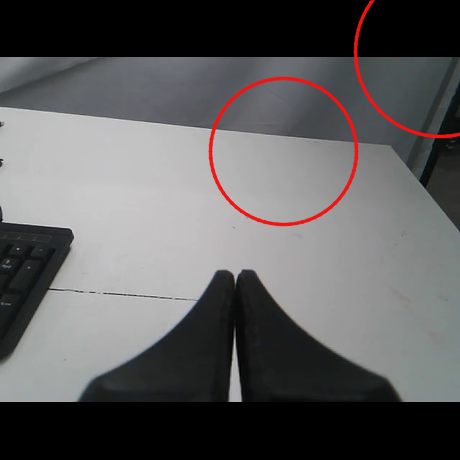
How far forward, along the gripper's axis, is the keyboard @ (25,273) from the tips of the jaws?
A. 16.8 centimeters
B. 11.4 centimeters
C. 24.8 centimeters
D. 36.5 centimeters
A.
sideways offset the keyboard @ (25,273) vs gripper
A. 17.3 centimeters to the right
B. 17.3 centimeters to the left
B.
